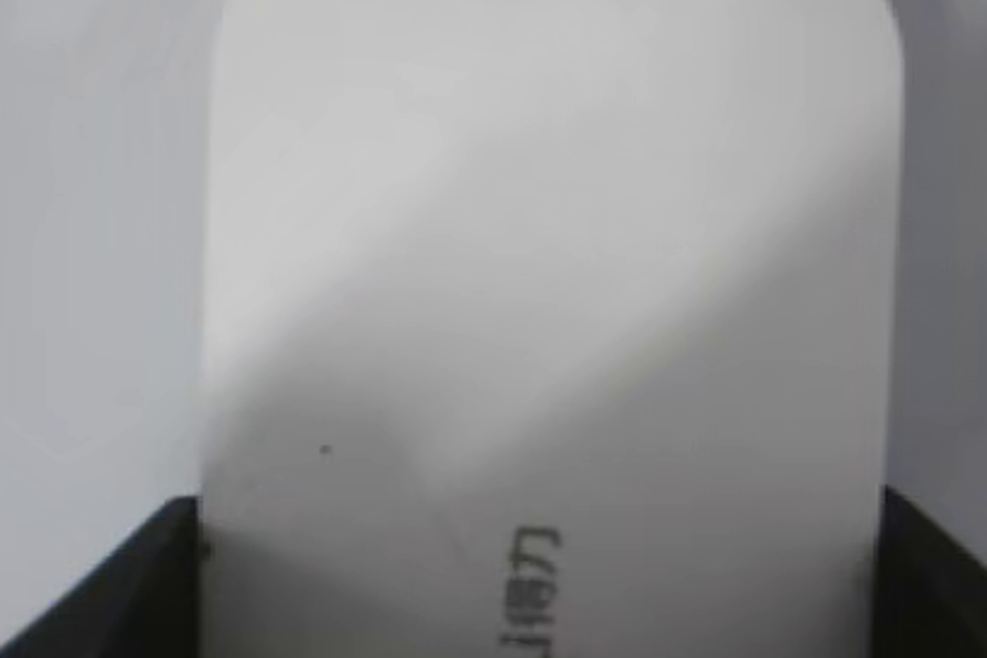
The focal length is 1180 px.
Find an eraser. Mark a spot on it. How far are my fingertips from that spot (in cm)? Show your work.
Where the fingertips would meet: at (526, 572), depth ≈ 12.1 cm
Eraser: at (547, 342), depth ≈ 10.1 cm
Ahead = object depth - fingertip depth = 10.1 - 12.1 = -2.0 cm
Right of the fingertips ≈ 0.2 cm
Down from the fingertips ≈ -2.4 cm
Total distance = √(ahead² + right² + down²) = √((-2.0)² + 0.2² + (-2.4)²) = 3.1 cm
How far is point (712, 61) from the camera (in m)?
0.101
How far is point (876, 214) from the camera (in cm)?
10.3
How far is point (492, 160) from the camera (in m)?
0.101
